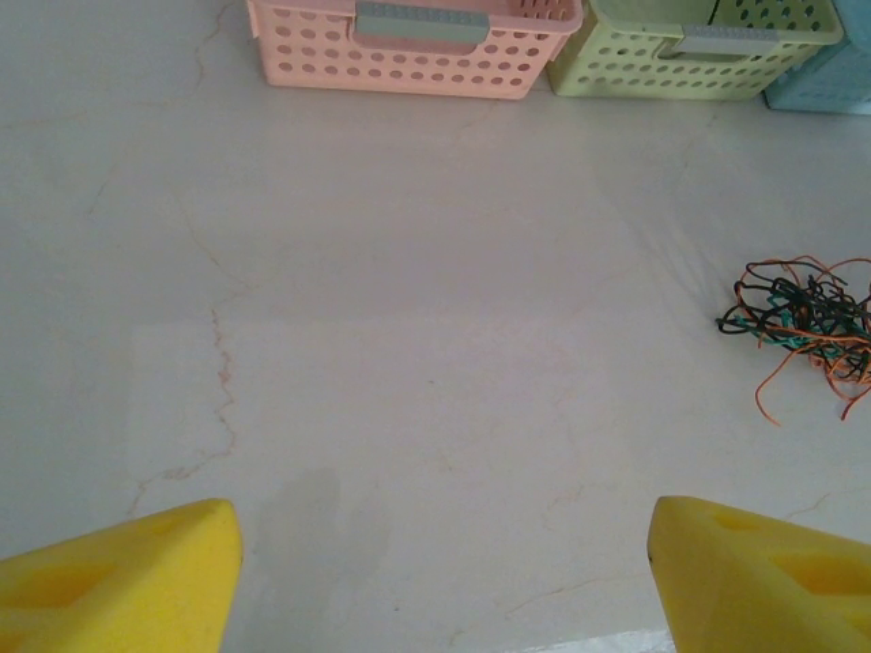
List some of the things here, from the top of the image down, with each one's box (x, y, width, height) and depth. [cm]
1. pink plastic basket: [248, 0, 334, 99]; 33.5 cm
2. green plastic basket: [548, 0, 294, 101]; 36.9 cm
3. blue plastic basket: [765, 0, 106, 114]; 42.9 cm
4. tangled wire bundle: [716, 256, 155, 170]; 38.2 cm

